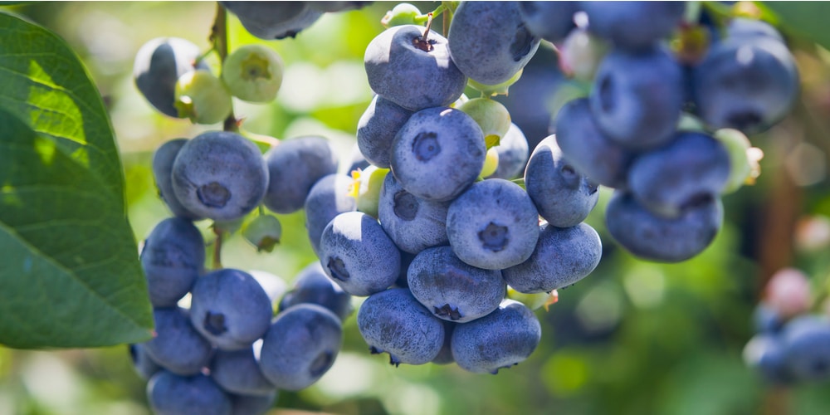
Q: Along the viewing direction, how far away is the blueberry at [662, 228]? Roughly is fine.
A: approximately 17 cm
